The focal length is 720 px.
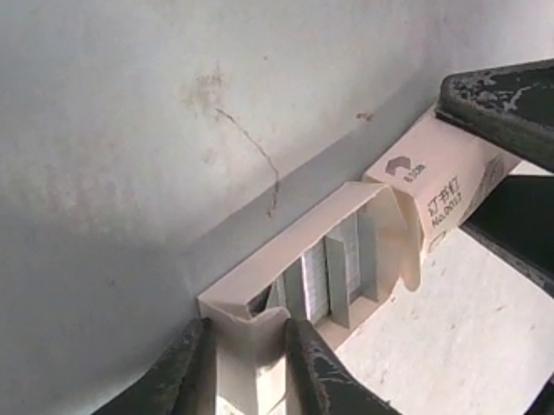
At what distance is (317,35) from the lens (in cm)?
15.3

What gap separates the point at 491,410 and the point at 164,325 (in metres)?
0.256

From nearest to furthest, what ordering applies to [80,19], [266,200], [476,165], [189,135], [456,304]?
[80,19] < [189,135] < [266,200] < [476,165] < [456,304]

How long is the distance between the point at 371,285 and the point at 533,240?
46 millimetres

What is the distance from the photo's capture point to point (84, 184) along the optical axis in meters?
0.116

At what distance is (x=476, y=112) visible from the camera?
18.3cm

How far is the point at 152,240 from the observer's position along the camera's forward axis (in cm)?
13.2

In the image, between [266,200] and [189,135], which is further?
[266,200]

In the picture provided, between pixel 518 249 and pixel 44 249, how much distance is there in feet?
0.424

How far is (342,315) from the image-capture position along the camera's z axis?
17.7 cm

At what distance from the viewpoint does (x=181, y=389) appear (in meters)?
0.100

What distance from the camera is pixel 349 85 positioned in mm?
169

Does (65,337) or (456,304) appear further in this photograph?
(456,304)

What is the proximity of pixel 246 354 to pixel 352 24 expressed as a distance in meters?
0.076

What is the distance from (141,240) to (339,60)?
64 mm

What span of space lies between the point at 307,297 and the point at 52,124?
0.246 feet

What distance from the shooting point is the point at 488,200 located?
20.5cm

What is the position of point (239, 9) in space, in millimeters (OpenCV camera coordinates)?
(-7, -36, 133)

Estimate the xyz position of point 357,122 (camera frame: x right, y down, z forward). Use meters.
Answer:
(0.019, -0.020, 0.176)

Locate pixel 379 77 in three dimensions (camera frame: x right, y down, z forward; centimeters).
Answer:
(2.5, -3.2, 17.8)

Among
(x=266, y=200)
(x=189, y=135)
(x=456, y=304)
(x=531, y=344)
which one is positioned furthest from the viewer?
(x=531, y=344)

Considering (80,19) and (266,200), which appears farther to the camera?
(266,200)

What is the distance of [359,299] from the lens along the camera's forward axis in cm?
18.5
